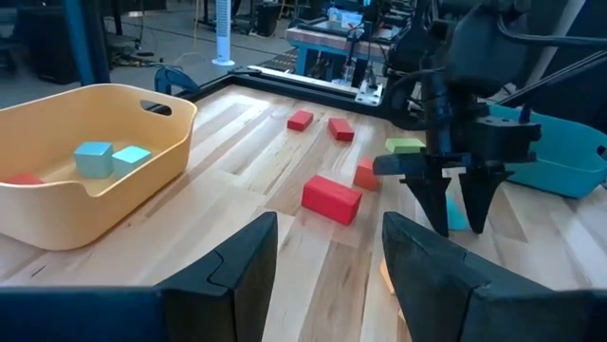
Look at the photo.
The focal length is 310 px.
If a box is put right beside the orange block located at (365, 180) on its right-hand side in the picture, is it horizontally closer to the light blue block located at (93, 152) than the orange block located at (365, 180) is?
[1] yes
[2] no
[2]
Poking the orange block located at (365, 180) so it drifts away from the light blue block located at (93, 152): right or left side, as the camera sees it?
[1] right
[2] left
[2]
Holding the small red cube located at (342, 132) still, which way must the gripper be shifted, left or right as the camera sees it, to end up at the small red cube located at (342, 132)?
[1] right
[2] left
[1]
